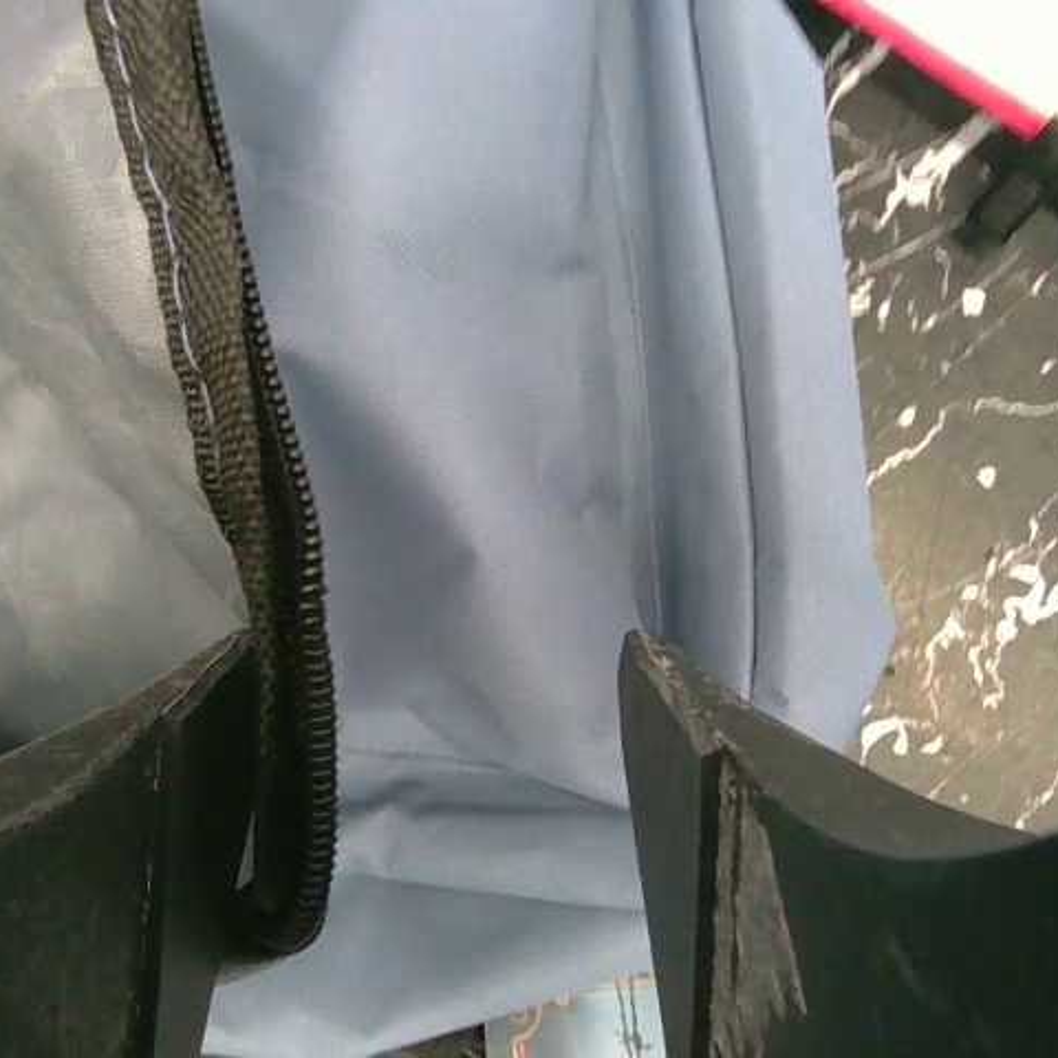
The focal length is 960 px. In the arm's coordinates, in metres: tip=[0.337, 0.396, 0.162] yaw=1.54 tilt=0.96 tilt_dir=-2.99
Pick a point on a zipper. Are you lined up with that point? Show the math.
Zipper: pixel (225, 408)
Going straight down, the gripper lands at: (526, 637)
Offset right in the image: about -0.014 m
Offset up in the image: about 0.031 m
Image right, in the arm's axes = (cos(yaw), sin(yaw)) = (cos(1.54), sin(1.54)) = (0.031, 1.000)
Image up, in the arm's axes = (-sin(yaw), cos(yaw)) = (-1.000, 0.031)
Move = offset right * image right + offset up * image up = -0.014 * (0.031, 1.000) + 0.031 * (-1.000, 0.031) = (-0.031, -0.013) m
Target = tip + move = (0.337, 0.396) + (-0.031, -0.013) = (0.306, 0.383) m
Distance to move = sqrt((-0.031)^2 + (-0.013)^2) = 0.034 m
Lined up (within 0.02 m)? 0.034 >= 0.02, so no
